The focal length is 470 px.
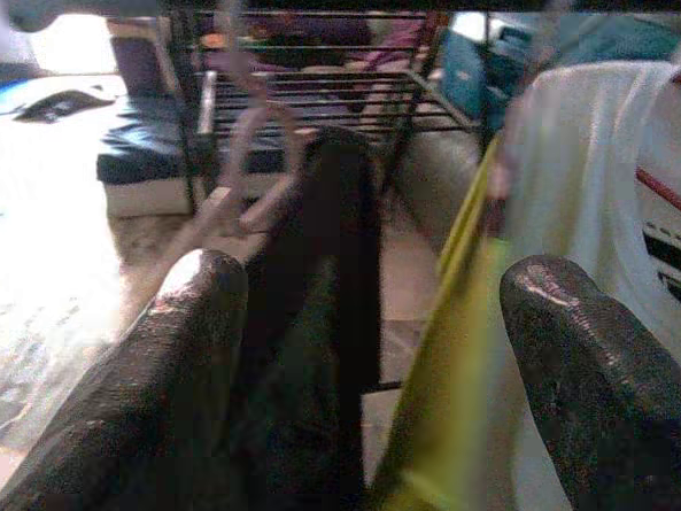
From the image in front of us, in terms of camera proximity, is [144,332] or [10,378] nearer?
[144,332]

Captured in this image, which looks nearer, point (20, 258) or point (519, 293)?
point (519, 293)

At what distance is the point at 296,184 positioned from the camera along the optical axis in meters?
0.310

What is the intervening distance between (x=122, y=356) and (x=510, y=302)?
0.074 meters

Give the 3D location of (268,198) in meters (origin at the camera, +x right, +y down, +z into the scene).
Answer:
(-0.044, -0.035, 0.284)

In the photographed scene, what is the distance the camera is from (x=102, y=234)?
129.8cm

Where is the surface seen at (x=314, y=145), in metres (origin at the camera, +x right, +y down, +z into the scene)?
(-0.018, -0.078, 0.332)

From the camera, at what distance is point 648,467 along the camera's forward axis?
0.194 ft

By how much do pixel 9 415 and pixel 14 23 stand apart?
94.8cm

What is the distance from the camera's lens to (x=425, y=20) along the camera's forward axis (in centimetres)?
99.0

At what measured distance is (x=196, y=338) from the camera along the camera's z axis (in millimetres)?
73

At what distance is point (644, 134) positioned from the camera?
0.839 feet

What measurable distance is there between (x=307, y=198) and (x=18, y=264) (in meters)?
1.174

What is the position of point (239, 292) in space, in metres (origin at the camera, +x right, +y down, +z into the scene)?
(-0.021, 0.008, 0.098)

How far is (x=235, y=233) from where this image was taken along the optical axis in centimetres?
25.8

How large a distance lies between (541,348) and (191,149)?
77.0 cm

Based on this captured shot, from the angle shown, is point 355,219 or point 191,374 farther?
point 355,219

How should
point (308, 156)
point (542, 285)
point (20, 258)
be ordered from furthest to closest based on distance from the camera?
point (20, 258) > point (308, 156) > point (542, 285)

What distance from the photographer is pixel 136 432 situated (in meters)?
0.058

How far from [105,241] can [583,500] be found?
4.553ft

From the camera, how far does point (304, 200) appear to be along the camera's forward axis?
0.323 m

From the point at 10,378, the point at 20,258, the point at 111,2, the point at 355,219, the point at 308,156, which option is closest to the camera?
the point at 111,2

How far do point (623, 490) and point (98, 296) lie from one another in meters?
1.227
